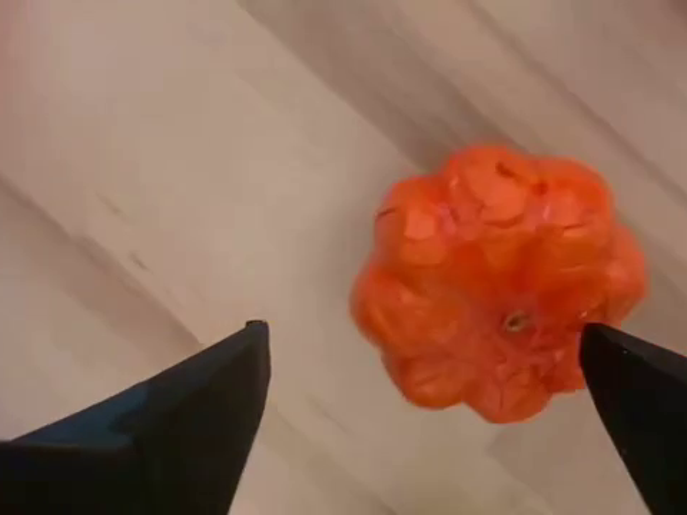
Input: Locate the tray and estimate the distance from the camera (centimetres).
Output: This photo doesn't show any tray.
